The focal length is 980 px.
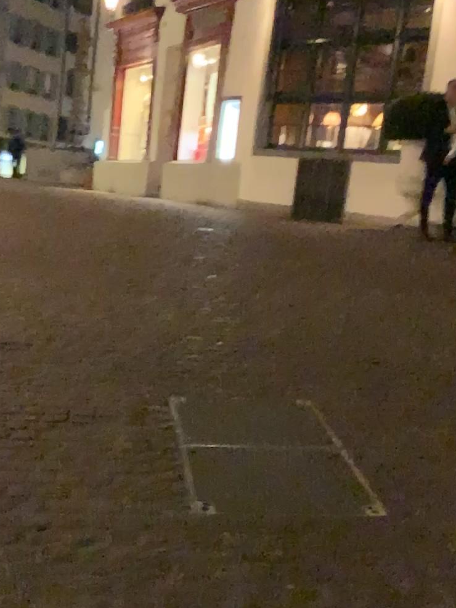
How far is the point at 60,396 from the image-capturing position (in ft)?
13.6

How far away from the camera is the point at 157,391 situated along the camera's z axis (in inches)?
169

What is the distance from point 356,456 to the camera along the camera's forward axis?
367 centimetres

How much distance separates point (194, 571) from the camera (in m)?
2.69

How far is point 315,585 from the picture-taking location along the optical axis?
2.66m

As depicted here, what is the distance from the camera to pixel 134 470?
3.38 meters

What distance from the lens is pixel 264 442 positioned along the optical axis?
12.3 ft

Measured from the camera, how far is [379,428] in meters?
4.01

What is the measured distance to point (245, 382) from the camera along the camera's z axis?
4.54 m
